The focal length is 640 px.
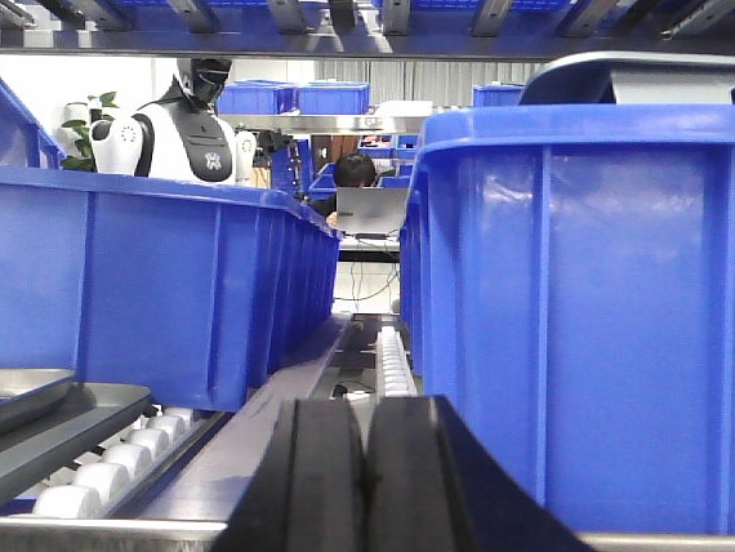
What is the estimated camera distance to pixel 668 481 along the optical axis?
0.247m

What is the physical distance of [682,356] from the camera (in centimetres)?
24.3

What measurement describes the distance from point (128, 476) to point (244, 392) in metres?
0.151

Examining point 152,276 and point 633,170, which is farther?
point 152,276

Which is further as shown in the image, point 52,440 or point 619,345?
point 52,440

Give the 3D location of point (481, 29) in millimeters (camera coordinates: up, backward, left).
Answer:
(353, -908, -163)

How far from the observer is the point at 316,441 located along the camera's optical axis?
3.86 inches

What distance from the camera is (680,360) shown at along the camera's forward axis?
243 mm

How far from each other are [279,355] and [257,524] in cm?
50.8

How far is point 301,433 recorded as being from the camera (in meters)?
0.100

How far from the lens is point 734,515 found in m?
0.244

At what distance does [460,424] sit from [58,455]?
1.006ft

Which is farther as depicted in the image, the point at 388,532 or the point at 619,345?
the point at 619,345

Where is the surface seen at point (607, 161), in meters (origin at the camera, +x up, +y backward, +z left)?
(0.042, -0.236, -0.088)

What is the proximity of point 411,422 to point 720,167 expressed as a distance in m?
0.189

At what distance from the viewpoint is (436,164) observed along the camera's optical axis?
25.8cm

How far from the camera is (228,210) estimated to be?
1.561 ft

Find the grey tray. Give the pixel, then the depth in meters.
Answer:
(65, 423), 0.405 meters
